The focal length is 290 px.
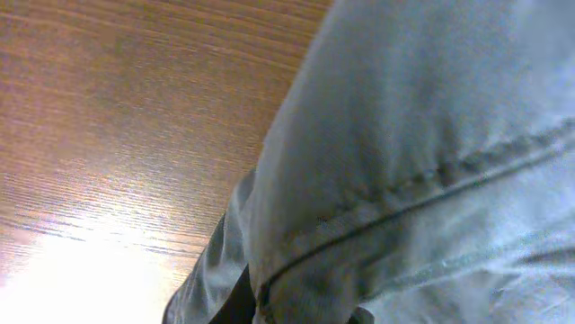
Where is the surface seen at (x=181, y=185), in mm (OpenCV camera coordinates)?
(-83, 18, 227)

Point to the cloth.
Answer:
[422, 135]

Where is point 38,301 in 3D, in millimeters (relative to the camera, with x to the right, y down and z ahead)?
(-217, 121, 250)

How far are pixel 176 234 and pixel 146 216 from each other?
0.090 feet

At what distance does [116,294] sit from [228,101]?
193 millimetres

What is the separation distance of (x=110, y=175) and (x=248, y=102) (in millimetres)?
122

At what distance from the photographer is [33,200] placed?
229 mm

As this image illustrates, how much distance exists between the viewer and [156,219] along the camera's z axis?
0.233 m

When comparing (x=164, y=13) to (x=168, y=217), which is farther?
(x=168, y=217)

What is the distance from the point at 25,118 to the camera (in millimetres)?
215

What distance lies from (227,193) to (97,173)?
102 mm

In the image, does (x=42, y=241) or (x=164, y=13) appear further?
(x=42, y=241)

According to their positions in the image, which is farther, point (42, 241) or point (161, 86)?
point (42, 241)

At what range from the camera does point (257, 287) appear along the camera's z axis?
0.225 ft

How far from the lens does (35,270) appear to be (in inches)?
9.57

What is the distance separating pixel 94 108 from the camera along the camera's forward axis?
21.3 cm

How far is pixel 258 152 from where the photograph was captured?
0.221m

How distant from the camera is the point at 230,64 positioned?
0.678ft
